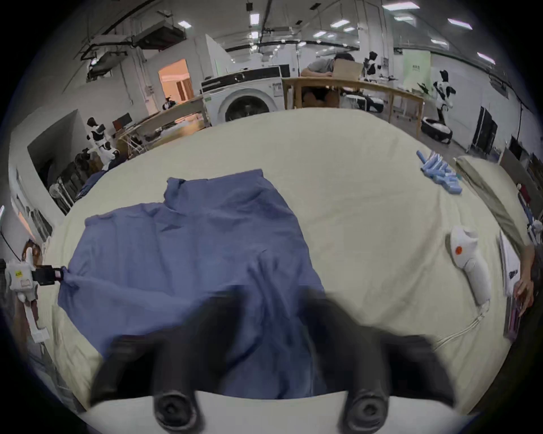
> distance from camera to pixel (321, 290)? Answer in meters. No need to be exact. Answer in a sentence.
Seen from the camera, pixel (321, 290) lies at a depth of 0.15 m.
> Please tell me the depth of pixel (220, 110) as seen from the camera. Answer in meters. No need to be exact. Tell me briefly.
Along the camera's viewing axis, pixel (220, 110) is 1.01 m out.
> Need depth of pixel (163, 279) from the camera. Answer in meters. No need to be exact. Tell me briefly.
The image puts pixel (163, 279) at a depth of 0.19 m.
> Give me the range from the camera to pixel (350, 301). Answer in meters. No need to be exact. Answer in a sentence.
From the viewpoint of this photo, pixel (350, 301) is 0.13 m away.
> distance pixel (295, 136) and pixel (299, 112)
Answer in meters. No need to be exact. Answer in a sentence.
The real-world distance between pixel (295, 136) and pixel (299, 112) is approximately 0.35 m.
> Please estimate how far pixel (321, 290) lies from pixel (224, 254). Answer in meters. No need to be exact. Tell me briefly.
The distance from pixel (321, 290) to pixel (224, 254) is 0.13 m.
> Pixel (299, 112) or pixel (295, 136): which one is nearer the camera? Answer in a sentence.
Between pixel (295, 136) and pixel (299, 112), the nearer to the camera turns out to be pixel (295, 136).
